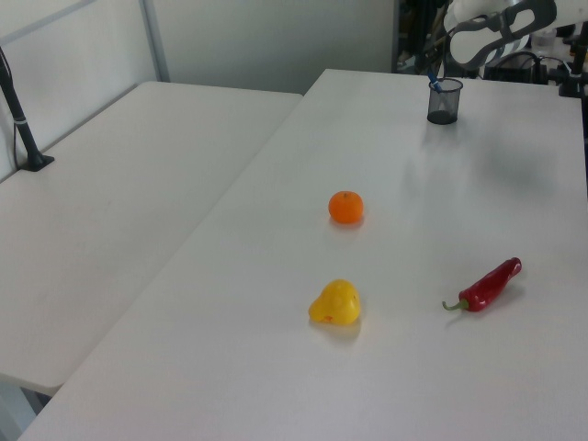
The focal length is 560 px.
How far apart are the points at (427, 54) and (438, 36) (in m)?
0.049
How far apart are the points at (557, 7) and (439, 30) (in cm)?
37.9
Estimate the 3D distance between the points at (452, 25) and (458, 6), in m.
0.043
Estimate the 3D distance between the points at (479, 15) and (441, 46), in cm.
14.9
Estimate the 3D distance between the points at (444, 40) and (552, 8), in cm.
35.7
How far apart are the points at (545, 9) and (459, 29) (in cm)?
19.6
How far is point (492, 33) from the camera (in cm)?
110.9
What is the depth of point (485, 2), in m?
1.189
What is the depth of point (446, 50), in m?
1.366
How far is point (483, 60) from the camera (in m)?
1.165
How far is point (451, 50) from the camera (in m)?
1.203
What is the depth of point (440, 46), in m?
1.364
